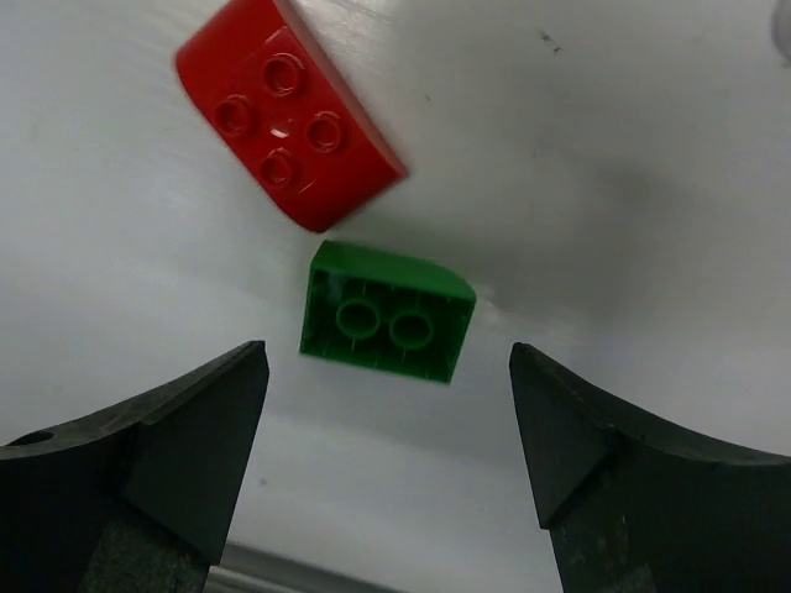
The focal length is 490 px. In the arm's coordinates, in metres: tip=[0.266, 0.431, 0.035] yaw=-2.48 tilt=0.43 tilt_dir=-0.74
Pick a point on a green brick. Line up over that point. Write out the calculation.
Green brick: pixel (383, 311)
Where the gripper would land: (387, 355)
Offset right in the image ≈ -0.001 m
Offset up in the image ≈ 0.016 m
Image right, in the arm's axes = (cos(yaw), sin(yaw)) = (cos(-2.48), sin(-2.48)) = (-0.789, -0.614)
Image up, in the arm's axes = (-sin(yaw), cos(yaw)) = (0.614, -0.789)
Move = offset right · image right + offset up · image up = -0.001 · (-0.789, -0.614) + 0.016 · (0.614, -0.789) = (0.011, -0.012) m
Target = tip + move = (0.266, 0.431) + (0.011, -0.012) = (0.277, 0.419) m
Length of the move = √(0.011² + (-0.012)²) = 0.016 m
Already lined up (within 0.02 m)? 0.016 < 0.02, so yes
